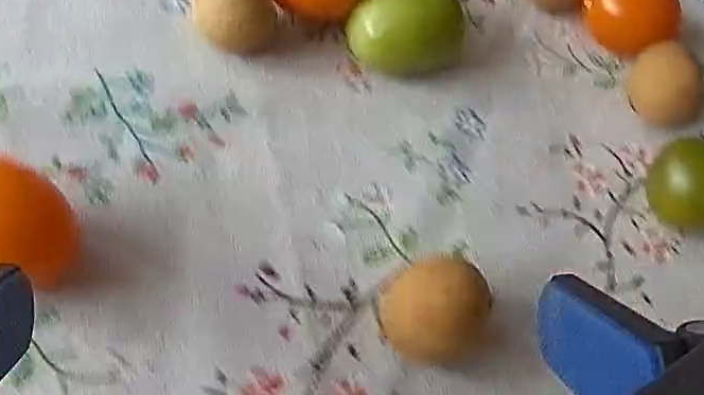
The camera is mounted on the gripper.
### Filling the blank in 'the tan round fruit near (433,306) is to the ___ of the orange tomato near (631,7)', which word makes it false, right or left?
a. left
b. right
b

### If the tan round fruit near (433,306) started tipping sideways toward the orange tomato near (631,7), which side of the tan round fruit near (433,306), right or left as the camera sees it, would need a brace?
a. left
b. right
b

